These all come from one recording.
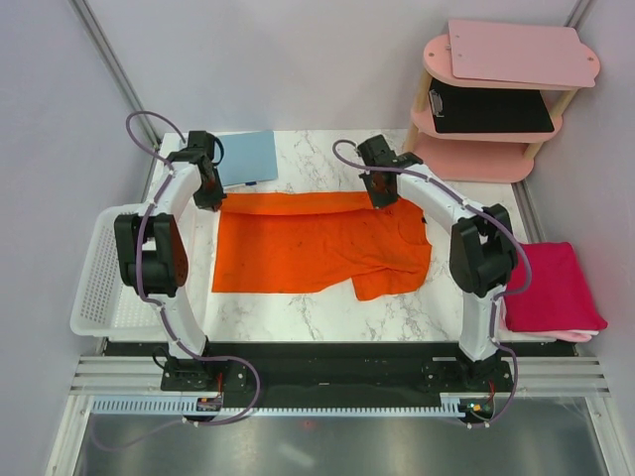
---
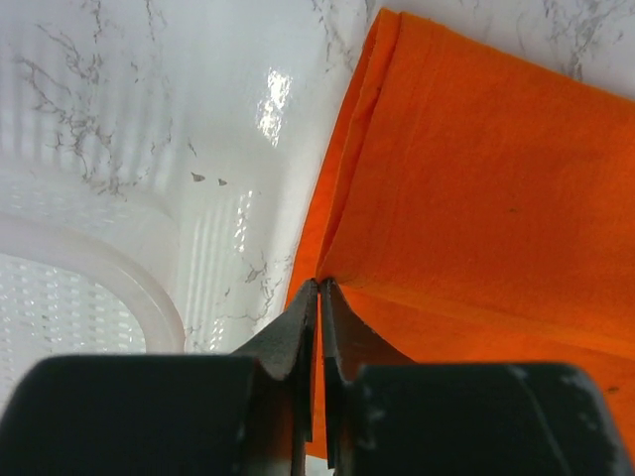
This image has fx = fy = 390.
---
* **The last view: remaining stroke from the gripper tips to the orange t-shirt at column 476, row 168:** 61 millimeters
